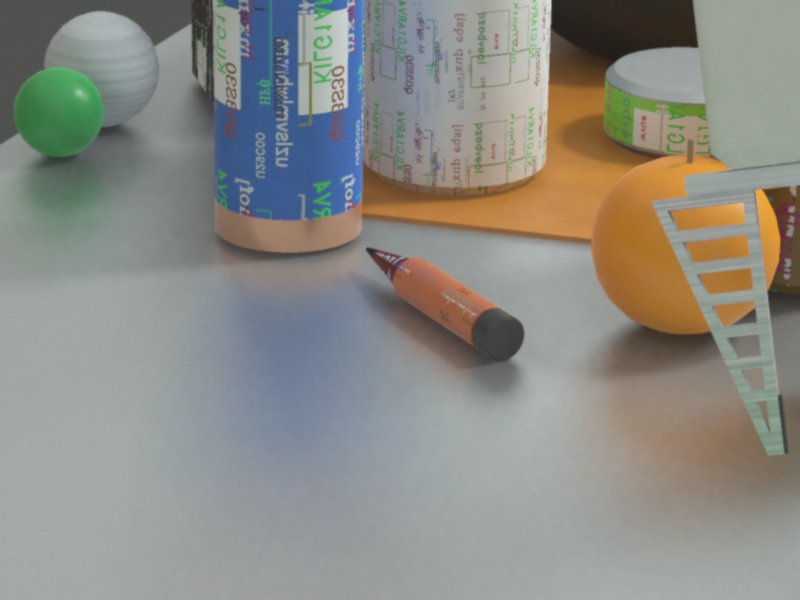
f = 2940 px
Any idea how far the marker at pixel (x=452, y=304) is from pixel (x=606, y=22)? 1.2 feet
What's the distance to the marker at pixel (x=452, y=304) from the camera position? 3.9 feet
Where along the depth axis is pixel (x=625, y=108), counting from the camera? 4.7 feet
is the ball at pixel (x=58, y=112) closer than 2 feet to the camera no
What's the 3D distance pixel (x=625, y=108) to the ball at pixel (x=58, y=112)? 0.9 feet
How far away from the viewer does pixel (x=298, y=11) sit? 4.1 feet
